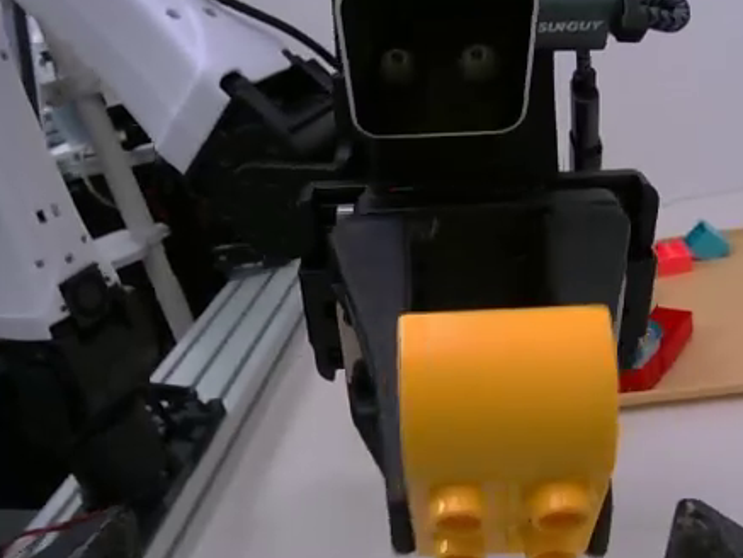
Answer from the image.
The true width of the block at column 510, row 415 is 3.1cm.
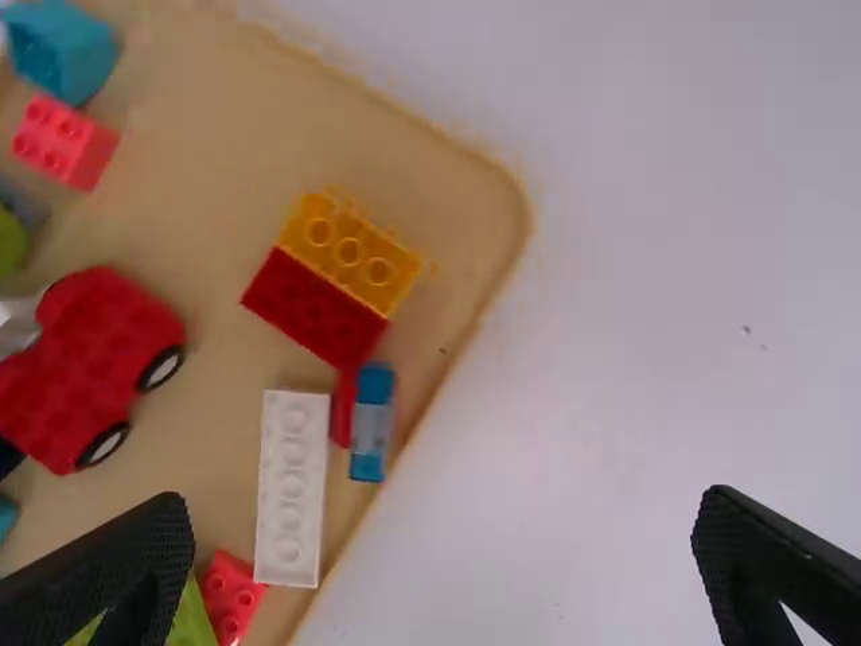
The true width of the long white brick at column 292, row 487 is 3.2cm.
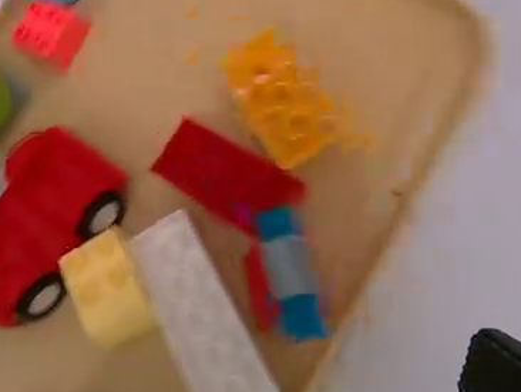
The true width of the orange block at column 281, row 101 is 3.9cm.
